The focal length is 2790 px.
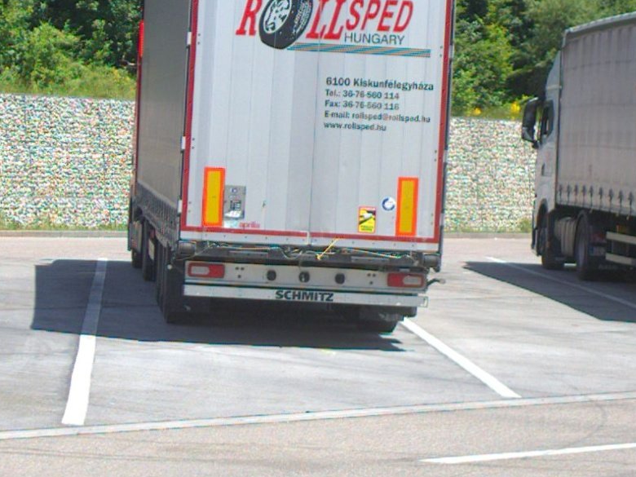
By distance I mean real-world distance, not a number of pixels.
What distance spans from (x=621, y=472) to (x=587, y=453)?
4.61 ft

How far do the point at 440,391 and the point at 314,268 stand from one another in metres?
4.24

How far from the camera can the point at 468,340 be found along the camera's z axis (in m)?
28.8

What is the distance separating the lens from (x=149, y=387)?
21977 mm

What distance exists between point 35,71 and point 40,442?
131 ft

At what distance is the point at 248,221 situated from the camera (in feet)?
87.4

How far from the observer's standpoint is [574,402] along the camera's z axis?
74.0 feet

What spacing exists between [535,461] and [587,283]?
24350 millimetres

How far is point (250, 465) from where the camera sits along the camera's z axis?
16168 mm

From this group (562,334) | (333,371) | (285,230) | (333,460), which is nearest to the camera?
(333,460)

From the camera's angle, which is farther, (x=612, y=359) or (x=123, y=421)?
(x=612, y=359)

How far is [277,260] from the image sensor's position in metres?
28.1

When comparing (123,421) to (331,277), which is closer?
(123,421)

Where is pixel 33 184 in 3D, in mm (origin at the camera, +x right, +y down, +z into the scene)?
(-5489, -1034, 53877)

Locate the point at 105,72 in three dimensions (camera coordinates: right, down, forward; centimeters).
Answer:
(-445, -347, 5850)

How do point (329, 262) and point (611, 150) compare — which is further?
point (611, 150)

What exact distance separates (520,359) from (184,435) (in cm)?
861

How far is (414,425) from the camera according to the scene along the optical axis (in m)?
19.7

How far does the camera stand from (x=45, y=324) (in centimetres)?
2821

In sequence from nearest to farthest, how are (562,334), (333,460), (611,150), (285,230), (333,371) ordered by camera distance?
1. (333,460)
2. (333,371)
3. (285,230)
4. (562,334)
5. (611,150)

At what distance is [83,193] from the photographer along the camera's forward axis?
5480 cm

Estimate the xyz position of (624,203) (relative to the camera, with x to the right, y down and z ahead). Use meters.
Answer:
(4.55, -0.52, 41.95)

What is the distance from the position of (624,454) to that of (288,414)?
3.64m
